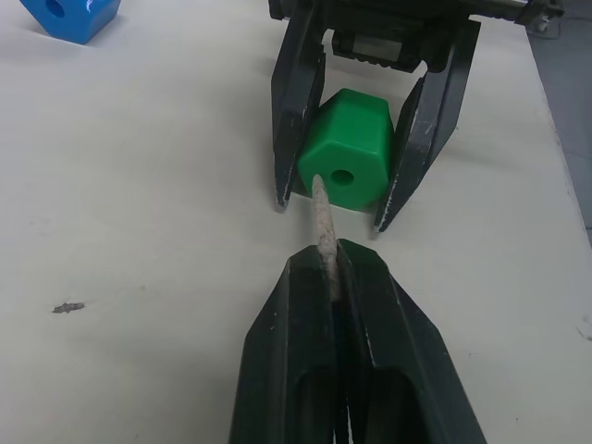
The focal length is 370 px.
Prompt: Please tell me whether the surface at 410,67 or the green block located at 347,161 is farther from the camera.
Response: The more distant is the surface at 410,67.

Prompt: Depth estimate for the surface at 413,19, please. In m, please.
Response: 0.122 meters or so.

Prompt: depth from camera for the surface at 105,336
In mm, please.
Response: It's roughly 101 millimeters from the lens.

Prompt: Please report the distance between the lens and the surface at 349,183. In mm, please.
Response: The depth is 124 millimeters.

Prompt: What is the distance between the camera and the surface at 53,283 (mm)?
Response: The surface at 53,283 sits about 108 millimeters away.

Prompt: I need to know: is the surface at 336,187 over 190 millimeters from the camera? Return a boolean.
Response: false

